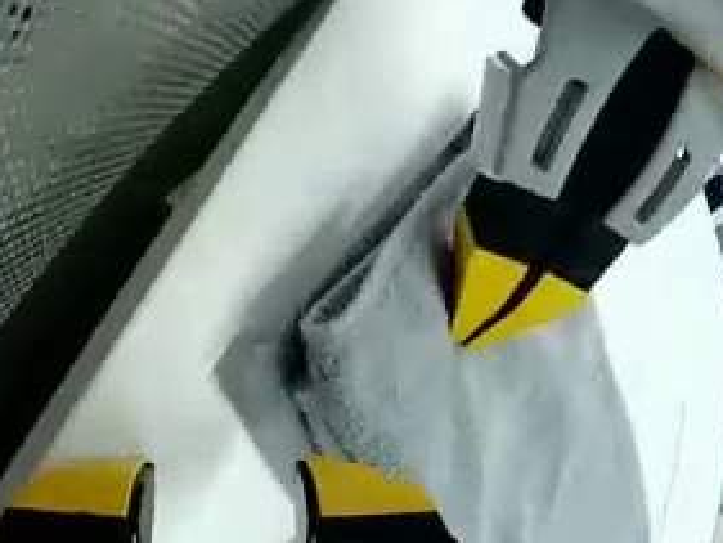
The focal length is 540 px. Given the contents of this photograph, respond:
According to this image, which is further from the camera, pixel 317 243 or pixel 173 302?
pixel 317 243

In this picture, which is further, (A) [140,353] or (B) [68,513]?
(A) [140,353]

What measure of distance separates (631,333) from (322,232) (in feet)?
1.165

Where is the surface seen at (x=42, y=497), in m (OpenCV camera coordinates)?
(-0.054, 0.043, 0.080)

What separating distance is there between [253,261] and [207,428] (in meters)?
0.053

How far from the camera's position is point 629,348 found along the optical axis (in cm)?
42.0

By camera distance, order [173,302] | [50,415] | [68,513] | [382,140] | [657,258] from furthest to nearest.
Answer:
[657,258]
[382,140]
[173,302]
[50,415]
[68,513]

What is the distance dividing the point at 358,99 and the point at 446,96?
2.69 inches

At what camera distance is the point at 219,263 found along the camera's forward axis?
158 millimetres

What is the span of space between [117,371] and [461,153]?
0.179 metres

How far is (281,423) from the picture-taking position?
0.166 metres

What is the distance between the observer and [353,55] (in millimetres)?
220

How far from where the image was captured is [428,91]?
10.00 inches

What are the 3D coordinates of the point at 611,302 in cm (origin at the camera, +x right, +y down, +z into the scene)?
(19.8, 2.7, 39.4)

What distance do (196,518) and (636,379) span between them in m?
0.415

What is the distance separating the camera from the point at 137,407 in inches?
5.28

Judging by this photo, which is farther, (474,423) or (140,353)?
(474,423)

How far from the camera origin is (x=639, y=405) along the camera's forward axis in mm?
437

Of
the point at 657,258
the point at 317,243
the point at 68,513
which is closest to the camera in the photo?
the point at 68,513

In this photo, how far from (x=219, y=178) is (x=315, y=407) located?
0.259 ft

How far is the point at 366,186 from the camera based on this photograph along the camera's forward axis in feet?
0.689

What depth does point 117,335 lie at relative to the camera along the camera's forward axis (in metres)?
0.133

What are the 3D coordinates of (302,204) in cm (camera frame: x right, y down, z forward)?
(-2.0, -2.3, 18.5)
